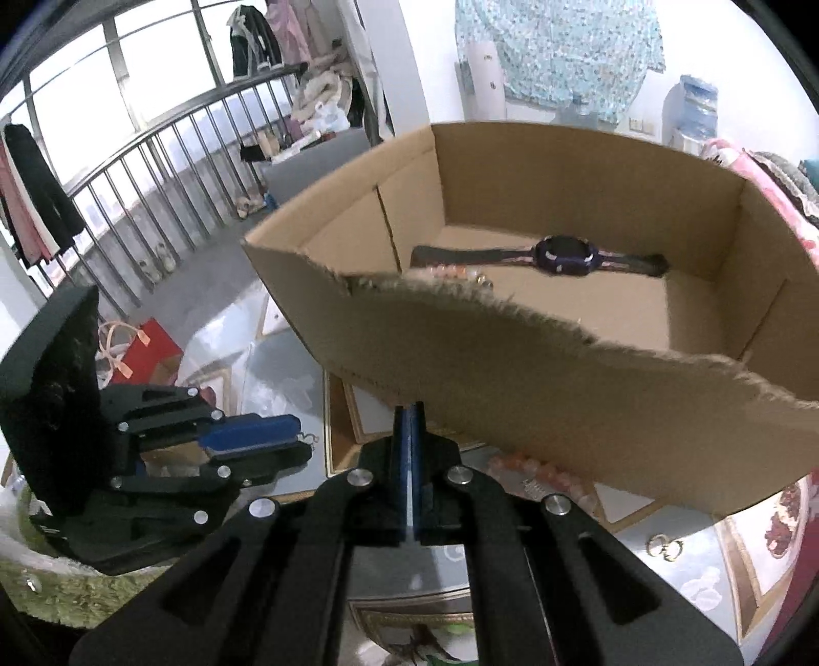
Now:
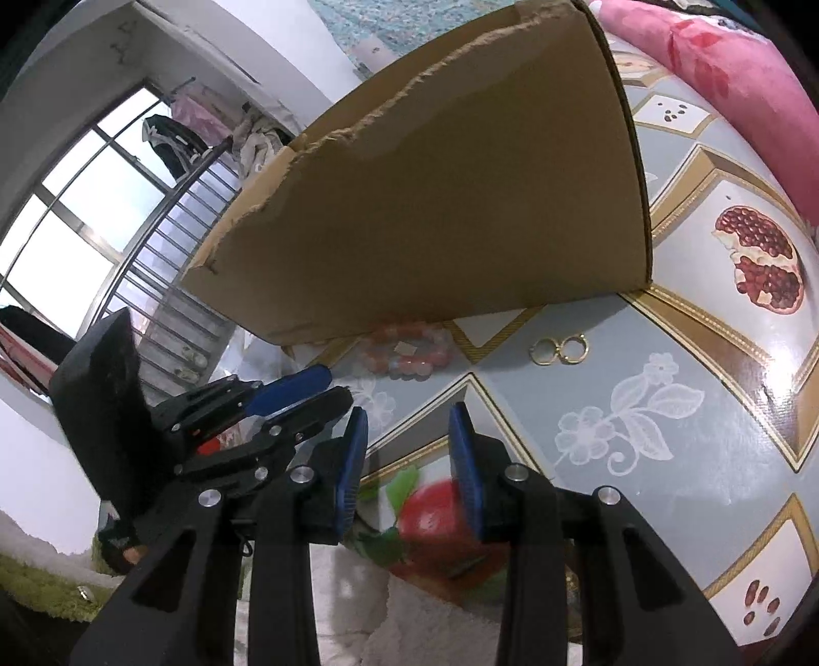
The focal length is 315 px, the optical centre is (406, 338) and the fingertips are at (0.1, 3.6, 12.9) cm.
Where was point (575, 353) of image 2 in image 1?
[673, 553]
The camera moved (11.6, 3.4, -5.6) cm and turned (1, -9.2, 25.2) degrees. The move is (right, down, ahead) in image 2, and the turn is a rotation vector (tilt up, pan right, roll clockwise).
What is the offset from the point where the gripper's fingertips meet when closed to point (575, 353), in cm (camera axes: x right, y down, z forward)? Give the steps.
Match in image 1: (673, 553)
Lens distortion: too large to triangulate
Estimated depth ≈ 11.5 cm
Right of the camera ≈ 6.9 cm
Down from the camera ≈ 0.6 cm
Offset = (right, down, depth) - fingertips = (6.9, 0.6, 11.5) - (0.1, 3.6, 12.9) = (6.8, -3.0, -1.4) cm
Between the fingers? no
